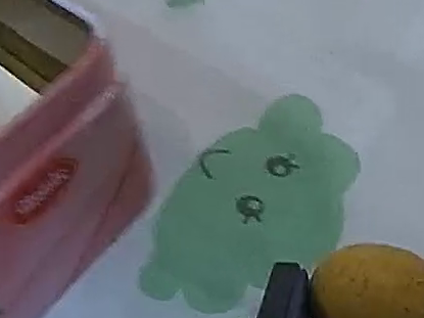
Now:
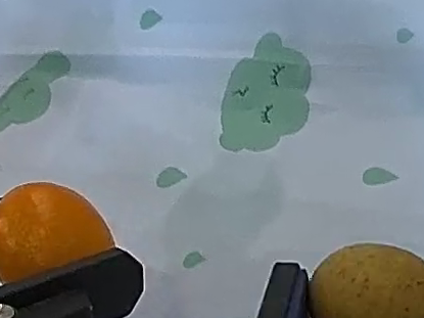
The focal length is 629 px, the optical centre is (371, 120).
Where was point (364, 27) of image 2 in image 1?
out of view
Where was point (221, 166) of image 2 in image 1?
out of view
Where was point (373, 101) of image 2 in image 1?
out of view
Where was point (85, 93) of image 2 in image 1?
out of view
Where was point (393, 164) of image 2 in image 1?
out of view
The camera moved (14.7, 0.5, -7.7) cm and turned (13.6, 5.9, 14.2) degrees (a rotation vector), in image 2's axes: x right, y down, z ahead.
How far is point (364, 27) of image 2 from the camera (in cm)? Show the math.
Same point in image 1: out of view, so can't triangulate
Depth ≈ 29.4 cm
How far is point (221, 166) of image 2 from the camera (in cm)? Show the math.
Same point in image 1: out of view, so can't triangulate
Depth ≈ 25.8 cm
